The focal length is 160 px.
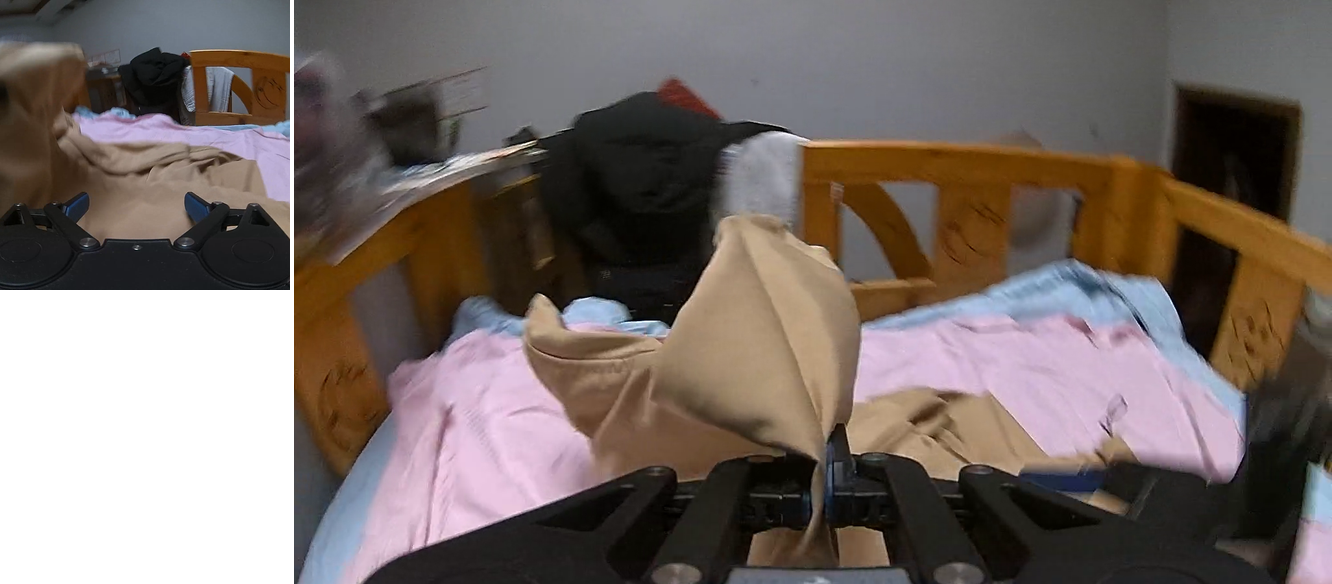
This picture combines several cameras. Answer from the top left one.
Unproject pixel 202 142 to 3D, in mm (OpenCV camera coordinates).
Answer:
(131, -5, 371)

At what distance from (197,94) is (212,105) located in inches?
16.36

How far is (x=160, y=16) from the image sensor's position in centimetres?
174.2

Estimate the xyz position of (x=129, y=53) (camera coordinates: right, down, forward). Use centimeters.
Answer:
(-21.3, -132.2, 216.3)

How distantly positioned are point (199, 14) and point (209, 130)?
198.0cm

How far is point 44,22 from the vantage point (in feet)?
7.294

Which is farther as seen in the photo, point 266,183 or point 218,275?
point 266,183

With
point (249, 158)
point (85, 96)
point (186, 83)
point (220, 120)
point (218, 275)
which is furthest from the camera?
point (186, 83)

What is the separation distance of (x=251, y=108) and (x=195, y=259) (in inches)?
20.63

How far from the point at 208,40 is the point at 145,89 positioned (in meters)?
1.470

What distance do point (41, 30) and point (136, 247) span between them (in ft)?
12.386

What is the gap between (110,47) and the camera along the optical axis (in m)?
2.249

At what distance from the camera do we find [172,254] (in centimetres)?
4.9

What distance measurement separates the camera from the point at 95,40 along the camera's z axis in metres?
2.286

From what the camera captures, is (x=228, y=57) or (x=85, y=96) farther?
(x=85, y=96)

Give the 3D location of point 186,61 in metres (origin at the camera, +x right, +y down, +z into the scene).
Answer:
(0.230, -0.454, 0.818)

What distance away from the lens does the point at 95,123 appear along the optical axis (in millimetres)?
552

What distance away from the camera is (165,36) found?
6.065ft

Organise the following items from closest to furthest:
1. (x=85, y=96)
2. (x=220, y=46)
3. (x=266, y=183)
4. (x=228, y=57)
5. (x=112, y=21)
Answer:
(x=266, y=183) < (x=228, y=57) < (x=85, y=96) < (x=220, y=46) < (x=112, y=21)

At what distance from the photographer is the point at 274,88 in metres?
0.367

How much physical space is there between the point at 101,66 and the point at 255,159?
0.737 metres

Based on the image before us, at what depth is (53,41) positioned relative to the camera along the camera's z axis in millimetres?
2559

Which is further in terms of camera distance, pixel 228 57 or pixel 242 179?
pixel 228 57
